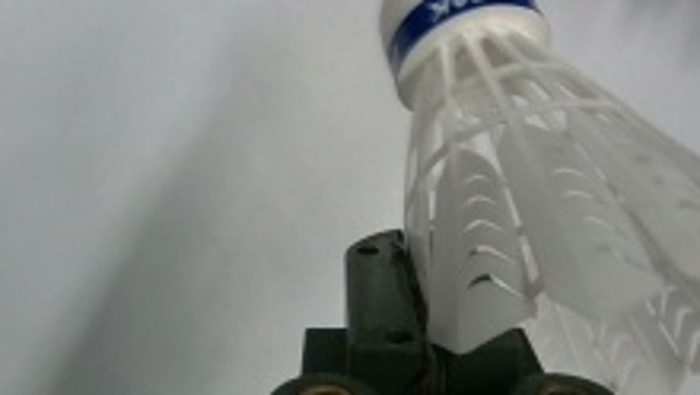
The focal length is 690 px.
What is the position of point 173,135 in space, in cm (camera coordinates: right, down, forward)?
(-6.0, -2.0, 23.5)

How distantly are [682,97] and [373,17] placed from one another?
0.133 metres

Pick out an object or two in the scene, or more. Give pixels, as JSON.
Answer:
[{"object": "shuttlecock", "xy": [558, 189]}]

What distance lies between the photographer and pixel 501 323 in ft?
0.277

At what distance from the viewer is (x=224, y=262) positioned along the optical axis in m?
0.226

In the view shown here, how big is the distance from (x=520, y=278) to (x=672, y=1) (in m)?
0.266

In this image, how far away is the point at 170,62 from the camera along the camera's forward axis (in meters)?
0.243

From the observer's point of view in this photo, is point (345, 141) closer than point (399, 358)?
No

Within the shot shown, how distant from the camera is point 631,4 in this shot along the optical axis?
0.984ft

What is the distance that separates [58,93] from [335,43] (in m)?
0.098

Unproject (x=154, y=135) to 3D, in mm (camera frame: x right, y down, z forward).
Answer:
(-66, -20, 234)

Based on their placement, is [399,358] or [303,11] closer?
[399,358]

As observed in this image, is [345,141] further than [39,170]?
Yes

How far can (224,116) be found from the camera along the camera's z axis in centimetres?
24.2

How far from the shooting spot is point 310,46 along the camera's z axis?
0.846ft

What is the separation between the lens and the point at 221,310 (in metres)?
0.221

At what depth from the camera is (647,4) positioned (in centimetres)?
30.2
